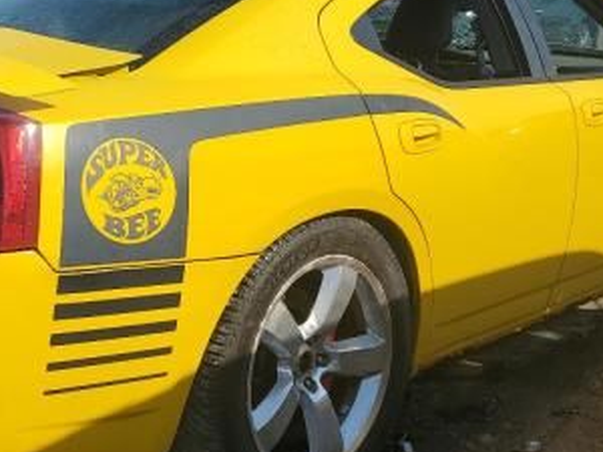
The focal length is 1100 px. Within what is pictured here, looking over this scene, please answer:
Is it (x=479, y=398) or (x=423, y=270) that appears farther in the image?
(x=479, y=398)

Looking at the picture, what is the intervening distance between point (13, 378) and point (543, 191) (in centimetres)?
190

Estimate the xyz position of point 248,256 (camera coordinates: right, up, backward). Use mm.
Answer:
(-124, -69, -2542)

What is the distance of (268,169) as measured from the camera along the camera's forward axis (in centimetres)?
256

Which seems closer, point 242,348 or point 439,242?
point 242,348

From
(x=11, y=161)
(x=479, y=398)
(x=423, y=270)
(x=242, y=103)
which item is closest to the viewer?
(x=11, y=161)

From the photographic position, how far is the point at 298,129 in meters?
2.65

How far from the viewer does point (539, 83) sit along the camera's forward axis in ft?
11.8

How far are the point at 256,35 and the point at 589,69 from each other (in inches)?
64.7

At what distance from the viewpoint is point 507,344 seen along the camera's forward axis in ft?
14.2

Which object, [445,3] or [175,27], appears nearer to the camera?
[175,27]

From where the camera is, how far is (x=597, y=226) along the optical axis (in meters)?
3.86

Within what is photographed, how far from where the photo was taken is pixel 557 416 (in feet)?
12.1

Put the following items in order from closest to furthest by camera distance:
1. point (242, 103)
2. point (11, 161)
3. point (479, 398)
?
point (11, 161)
point (242, 103)
point (479, 398)

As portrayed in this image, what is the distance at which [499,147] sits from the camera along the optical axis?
3.28 metres

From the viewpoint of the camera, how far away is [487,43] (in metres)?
3.65

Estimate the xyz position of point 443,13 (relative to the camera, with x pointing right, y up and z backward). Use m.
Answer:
(0.46, 0.69, -3.62)

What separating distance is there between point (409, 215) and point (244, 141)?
64 centimetres

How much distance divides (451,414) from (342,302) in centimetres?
94

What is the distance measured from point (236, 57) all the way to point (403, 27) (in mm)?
873

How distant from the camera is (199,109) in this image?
8.14ft

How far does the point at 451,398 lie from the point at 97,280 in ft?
5.96

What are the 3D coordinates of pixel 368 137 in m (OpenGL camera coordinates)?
(0.17, 0.23, -2.84)
